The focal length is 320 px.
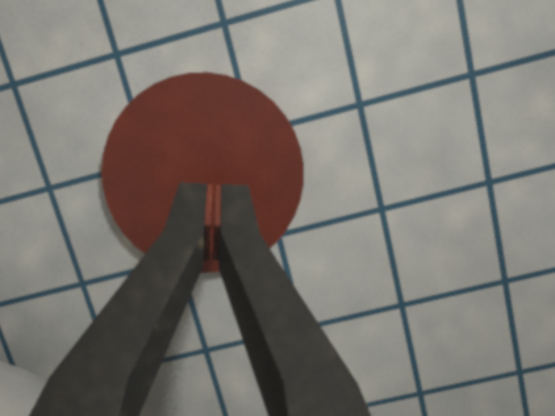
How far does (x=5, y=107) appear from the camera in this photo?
11.9cm

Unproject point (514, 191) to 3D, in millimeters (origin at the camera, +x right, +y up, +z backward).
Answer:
(102, 9, -162)

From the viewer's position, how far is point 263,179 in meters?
0.140

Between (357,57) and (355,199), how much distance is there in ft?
0.200

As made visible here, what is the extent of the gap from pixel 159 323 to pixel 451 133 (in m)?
0.140

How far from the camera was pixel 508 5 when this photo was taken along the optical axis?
0.461ft

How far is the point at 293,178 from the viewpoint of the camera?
0.142m

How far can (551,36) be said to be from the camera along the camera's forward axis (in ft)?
0.480

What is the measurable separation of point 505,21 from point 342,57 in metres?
0.067

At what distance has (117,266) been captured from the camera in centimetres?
14.5

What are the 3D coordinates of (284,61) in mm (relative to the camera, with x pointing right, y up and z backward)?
(2, 62, -133)

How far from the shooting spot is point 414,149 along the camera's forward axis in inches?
5.92

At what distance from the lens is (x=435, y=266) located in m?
0.166
